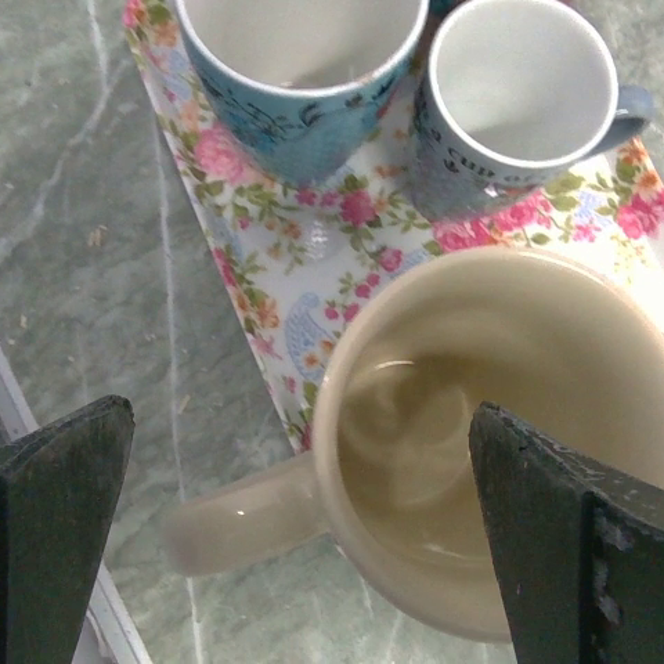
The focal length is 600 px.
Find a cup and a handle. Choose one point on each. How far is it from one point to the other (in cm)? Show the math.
Cup: pixel (501, 325), depth: about 18.7 cm
Handle: pixel (248, 522), depth: about 15.1 cm
Gap across the image: about 9.0 cm
Depth gap = 18.7 - 15.1 = 3.6 cm
Distance = sqrt(gap across the image^2 + depth gap^2) = sqrt(9.0^2 + 3.6^2) = 9.7 cm
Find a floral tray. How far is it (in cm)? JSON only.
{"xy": [313, 245], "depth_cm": 28.5}
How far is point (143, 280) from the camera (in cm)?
28.1
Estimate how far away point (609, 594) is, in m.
0.08
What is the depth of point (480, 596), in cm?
14.8
